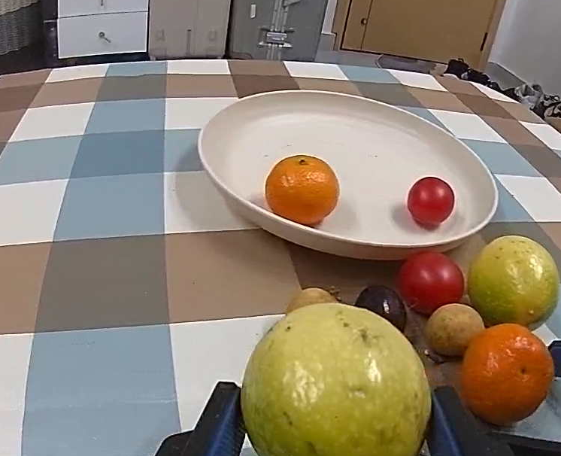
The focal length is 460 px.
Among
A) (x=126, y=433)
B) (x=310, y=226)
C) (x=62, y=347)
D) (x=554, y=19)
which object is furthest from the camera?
(x=554, y=19)

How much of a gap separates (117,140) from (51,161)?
0.200ft

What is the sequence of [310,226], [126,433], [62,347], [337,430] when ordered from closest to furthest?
1. [337,430]
2. [126,433]
3. [62,347]
4. [310,226]

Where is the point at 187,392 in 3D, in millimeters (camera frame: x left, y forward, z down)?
(43, 196, 73)

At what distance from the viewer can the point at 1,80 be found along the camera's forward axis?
47.5 centimetres

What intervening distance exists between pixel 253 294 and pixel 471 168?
8.42 inches

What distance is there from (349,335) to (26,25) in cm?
209.8

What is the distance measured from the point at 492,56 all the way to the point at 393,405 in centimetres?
301.9

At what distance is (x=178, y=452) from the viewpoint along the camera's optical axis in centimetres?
8.6

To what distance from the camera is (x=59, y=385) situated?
0.590 ft

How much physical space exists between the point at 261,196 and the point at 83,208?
0.121m

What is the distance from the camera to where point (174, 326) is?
22.6 centimetres

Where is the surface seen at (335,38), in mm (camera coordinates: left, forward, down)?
(-276, 2401, -1056)

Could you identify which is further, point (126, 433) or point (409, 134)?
point (409, 134)

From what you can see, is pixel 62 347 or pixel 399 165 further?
pixel 399 165

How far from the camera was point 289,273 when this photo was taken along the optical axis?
268 mm

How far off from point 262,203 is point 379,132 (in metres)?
0.160

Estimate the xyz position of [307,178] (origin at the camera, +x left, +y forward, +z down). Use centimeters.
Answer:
(-1.6, 27.9, -3.0)

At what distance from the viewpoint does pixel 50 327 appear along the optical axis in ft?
0.670

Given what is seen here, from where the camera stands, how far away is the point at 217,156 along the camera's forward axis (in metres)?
0.327

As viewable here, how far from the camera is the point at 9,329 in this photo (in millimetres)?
198

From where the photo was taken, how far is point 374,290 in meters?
0.233
